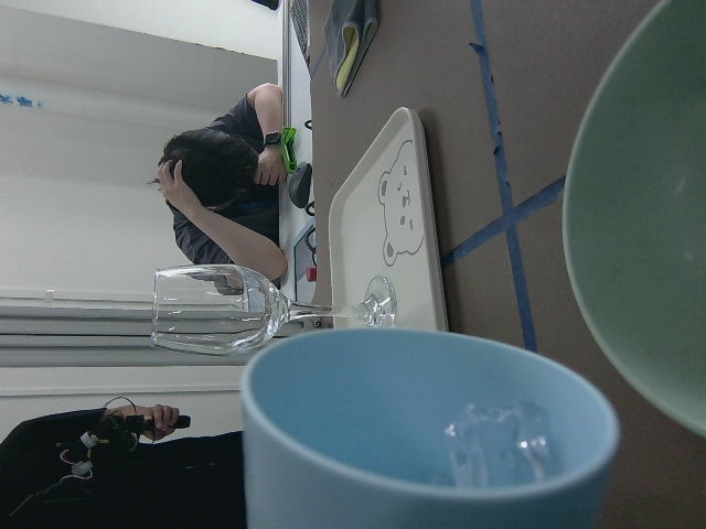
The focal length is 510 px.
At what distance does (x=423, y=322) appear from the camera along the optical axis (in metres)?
0.396

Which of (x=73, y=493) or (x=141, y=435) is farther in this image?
(x=141, y=435)

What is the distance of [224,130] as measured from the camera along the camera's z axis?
151.0 cm

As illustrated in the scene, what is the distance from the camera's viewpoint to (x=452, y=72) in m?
0.381

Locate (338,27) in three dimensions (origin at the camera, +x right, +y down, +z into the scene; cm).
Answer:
(-1.9, -28.8, 61.3)

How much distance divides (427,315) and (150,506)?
1.030 meters

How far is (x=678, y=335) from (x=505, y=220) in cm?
15.3

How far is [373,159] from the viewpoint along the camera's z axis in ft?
1.655

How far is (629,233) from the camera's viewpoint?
7.25 inches

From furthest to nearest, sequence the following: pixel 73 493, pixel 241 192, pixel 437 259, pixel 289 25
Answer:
pixel 289 25, pixel 241 192, pixel 73 493, pixel 437 259

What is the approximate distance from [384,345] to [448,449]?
38mm

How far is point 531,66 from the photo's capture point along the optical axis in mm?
297

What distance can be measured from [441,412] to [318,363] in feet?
0.142

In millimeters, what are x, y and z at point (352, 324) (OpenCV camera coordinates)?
(-1, 59, 534)

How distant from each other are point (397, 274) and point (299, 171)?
0.761m

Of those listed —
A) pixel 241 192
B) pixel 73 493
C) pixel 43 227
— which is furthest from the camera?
pixel 43 227

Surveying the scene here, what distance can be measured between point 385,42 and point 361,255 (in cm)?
21.3

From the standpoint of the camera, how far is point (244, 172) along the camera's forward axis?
1.340m

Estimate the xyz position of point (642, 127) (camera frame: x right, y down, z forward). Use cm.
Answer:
(10.1, -4.9, 17.9)

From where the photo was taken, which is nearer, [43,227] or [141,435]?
[141,435]

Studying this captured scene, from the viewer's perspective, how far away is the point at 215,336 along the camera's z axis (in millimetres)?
406

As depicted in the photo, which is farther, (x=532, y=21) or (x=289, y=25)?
(x=289, y=25)

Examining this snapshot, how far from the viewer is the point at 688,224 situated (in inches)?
7.20
